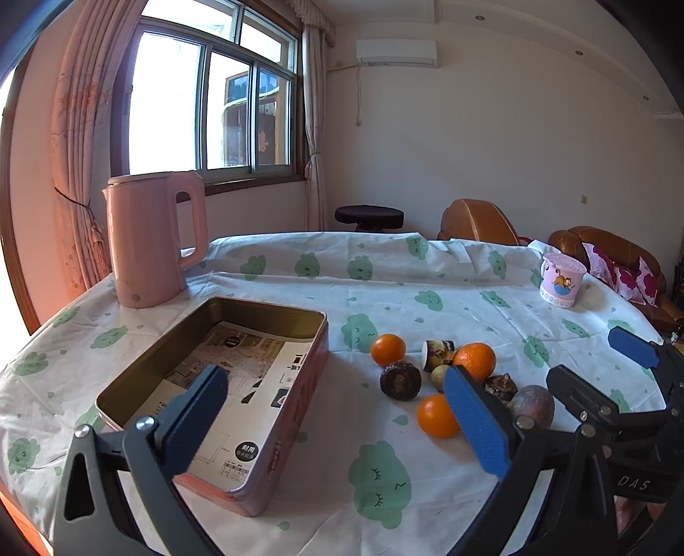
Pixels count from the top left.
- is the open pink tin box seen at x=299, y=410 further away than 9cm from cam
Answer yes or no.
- Yes
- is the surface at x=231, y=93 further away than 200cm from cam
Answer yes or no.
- No
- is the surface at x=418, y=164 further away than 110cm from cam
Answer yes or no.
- Yes
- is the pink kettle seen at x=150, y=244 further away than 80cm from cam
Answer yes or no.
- No
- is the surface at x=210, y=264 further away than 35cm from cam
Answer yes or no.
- Yes
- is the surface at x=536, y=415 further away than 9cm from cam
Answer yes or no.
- Yes
